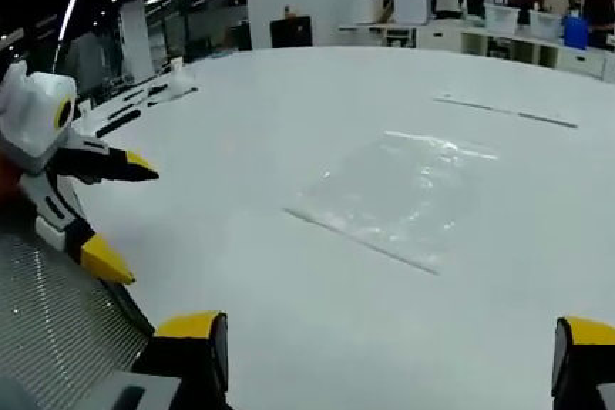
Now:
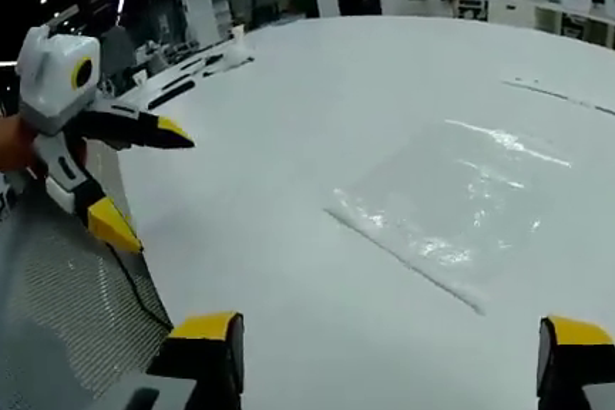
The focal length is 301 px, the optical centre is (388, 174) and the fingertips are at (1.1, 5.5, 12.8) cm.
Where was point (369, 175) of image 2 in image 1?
[321, 179]
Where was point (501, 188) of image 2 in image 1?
[441, 182]
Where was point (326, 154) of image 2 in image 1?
[279, 165]
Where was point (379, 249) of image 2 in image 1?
[338, 236]
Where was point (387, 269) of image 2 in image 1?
[349, 250]
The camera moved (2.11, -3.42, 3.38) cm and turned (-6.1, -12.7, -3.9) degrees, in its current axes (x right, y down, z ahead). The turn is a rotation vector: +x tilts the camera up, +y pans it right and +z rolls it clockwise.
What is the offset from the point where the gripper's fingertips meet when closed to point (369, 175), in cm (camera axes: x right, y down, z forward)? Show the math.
In image 1: (321, 179)
Lens distortion: small
Corrected for the turn = (321, 179) rotated by (6.1, 12.7, 3.9) degrees = (390, 145)
Shift in y = 145 - 175 = -30 px
Pixels from centre = 145 - 174 = -29 px
Depth = (focal length × move down - pixels from centre × move ahead) / shift = (301 × (-3.42) - (-29) × 3.38) / (-30) = (-1029.42 - (-98.02)) / (-30) = -931.4 / (-30) = 31.0 cm
Right of the camera = (x - centre x) × depth / focal length = (369 - 388) × 31.0 / 301 = -2.0 cm
Down from the camera = (y - centre y) × depth / focal length = (175 - 174) × 31.0 / 301 = 0.1 cm
From the fingertips = (right, down, depth) - fingertips = (-2.0, 0.1, 31.0) - (1.1, 5.5, 12.8) = (-3.1, -5.4, 18.2) cm
Between the fingers? no
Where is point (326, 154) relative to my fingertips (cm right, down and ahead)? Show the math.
In image 1: (279, 165)
Lens distortion: too large to triangulate
Estimated depth ≈ 35.3 cm
Right of the camera = (x - centre x) × depth / focal length = (326 - 388) × 35.3 / 301 = -7.3 cm
Down from the camera = (y - centre y) × depth / focal length = (154 - 174) × 35.3 / 301 = -2.3 cm
From the fingertips = (right, down, depth) - fingertips = (-7.3, -2.3, 35.3) - (1.1, 5.5, 12.8) = (-8.4, -7.8, 22.5) cm
Between the fingers? no
